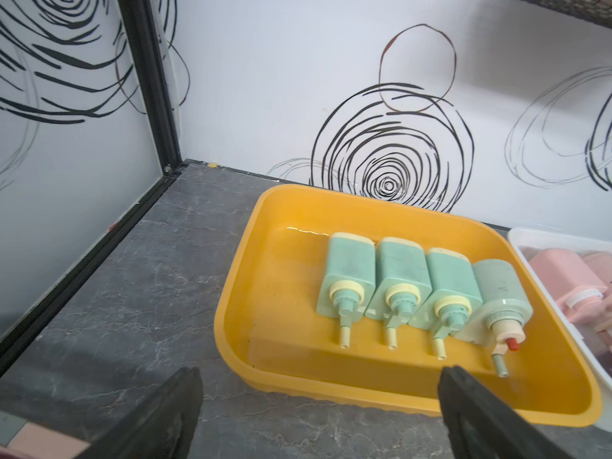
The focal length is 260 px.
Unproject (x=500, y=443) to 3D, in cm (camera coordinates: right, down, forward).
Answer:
(5.1, 5.2, 6.4)

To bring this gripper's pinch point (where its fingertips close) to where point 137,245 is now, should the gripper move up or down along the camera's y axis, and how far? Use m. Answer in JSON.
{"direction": "up", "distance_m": 0.031}

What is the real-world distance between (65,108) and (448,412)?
1.501ft

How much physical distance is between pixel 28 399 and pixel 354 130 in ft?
1.659

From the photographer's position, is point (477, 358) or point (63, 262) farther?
point (63, 262)

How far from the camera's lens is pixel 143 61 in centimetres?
41.4

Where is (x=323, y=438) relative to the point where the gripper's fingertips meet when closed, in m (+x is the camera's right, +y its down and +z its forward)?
(0.011, 0.126, 0.135)

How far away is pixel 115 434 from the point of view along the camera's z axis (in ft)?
0.215

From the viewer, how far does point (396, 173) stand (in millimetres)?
508

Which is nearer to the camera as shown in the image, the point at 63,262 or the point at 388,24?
the point at 63,262

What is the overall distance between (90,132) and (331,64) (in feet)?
1.178

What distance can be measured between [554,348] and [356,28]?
46.0cm

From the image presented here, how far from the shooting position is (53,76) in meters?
0.305

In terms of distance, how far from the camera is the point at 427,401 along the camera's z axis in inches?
7.61

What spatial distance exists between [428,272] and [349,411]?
0.153 m

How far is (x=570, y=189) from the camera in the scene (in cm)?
47.6

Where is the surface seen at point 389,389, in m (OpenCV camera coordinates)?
(0.087, 0.156, 0.261)

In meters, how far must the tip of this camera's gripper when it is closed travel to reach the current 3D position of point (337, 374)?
0.196

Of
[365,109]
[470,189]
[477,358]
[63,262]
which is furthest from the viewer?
[470,189]

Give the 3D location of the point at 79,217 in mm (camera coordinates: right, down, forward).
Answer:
(-307, -16, 364)

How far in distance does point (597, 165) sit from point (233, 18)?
67.7 cm

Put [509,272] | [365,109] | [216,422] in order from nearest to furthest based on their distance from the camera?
[216,422]
[509,272]
[365,109]

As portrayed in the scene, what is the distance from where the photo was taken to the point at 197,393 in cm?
10.0

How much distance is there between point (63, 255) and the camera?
1.146 ft

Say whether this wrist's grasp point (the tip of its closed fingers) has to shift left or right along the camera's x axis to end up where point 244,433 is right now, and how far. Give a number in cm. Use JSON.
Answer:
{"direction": "left", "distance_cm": 5.8}

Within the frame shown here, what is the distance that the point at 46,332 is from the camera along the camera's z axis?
0.261 m
